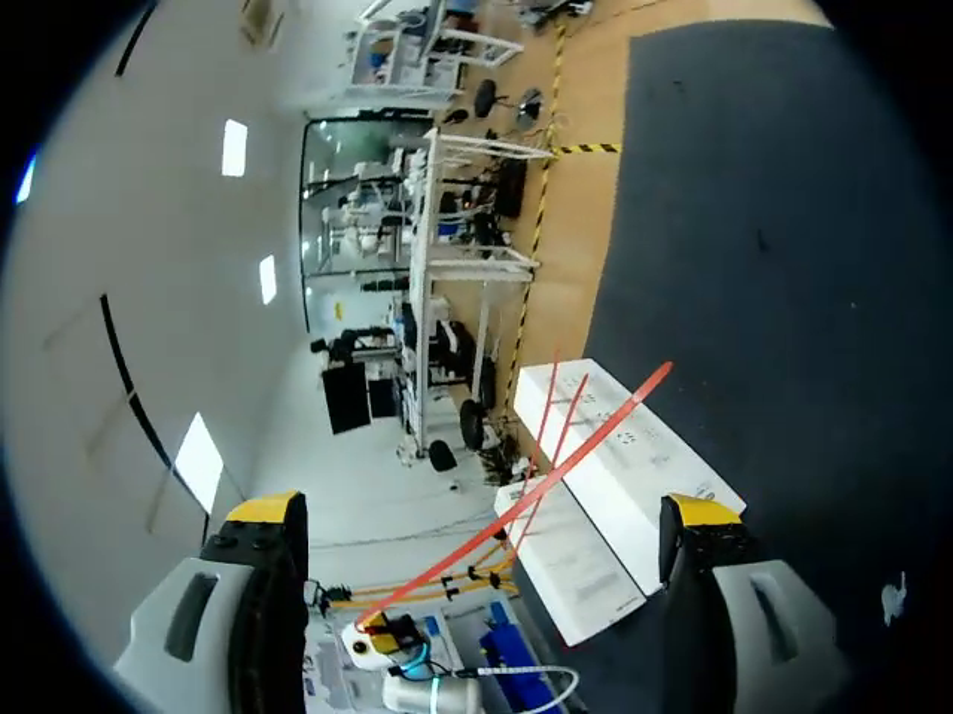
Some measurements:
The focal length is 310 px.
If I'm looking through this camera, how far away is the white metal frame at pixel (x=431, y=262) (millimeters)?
1676 millimetres
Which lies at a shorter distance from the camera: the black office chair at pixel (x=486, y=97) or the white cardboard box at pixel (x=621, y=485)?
the white cardboard box
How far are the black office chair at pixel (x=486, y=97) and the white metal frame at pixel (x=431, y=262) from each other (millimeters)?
1203 millimetres
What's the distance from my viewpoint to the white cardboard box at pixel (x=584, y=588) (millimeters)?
325 millimetres
